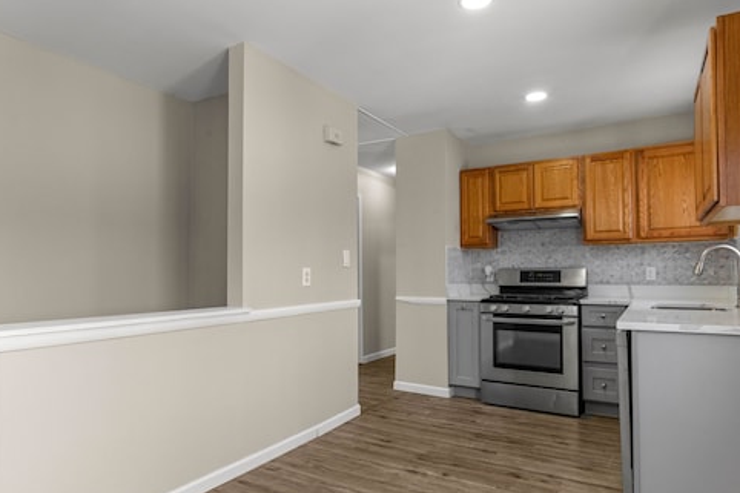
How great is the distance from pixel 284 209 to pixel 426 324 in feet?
7.00

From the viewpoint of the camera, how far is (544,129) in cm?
467

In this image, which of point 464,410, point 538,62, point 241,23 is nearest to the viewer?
point 241,23

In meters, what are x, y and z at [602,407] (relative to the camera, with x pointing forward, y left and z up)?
(3.97, -1.91, -1.33)

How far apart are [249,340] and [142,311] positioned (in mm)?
1061

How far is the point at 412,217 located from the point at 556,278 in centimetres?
148

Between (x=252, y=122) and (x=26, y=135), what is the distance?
129 centimetres

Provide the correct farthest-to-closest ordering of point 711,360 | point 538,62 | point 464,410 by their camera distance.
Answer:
1. point 464,410
2. point 538,62
3. point 711,360

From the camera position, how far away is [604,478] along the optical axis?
2.69 metres

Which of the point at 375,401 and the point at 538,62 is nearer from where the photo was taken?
the point at 538,62

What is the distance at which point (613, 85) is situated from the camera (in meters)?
3.60

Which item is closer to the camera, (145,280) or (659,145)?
(145,280)

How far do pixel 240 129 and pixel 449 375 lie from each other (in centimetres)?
295

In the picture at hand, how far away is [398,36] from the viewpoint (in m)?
2.82

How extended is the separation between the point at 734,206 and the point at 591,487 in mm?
1576

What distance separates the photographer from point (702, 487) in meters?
1.98

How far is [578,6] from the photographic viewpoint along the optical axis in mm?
2557

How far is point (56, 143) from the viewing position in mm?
2847

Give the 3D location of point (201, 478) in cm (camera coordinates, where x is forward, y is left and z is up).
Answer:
(244, 90, -124)

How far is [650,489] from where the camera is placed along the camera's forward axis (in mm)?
2071

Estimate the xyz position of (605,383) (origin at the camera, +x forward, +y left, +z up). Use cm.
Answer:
(392, -190, -112)

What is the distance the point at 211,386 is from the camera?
255cm

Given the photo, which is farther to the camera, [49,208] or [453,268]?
[453,268]
